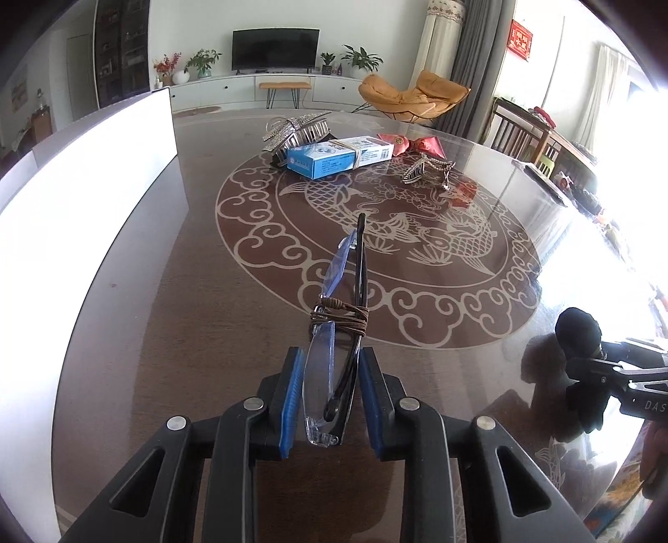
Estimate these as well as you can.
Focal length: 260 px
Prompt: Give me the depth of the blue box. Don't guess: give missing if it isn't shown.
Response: approximately 238 mm

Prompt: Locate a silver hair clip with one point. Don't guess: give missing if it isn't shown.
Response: (297, 125)

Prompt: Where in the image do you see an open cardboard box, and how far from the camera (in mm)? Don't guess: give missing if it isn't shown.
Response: missing

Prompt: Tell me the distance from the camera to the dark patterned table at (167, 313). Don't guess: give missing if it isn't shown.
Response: approximately 137 mm

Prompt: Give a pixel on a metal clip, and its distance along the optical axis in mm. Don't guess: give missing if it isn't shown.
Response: (426, 166), 278 mm

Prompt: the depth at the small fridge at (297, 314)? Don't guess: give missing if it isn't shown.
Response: missing

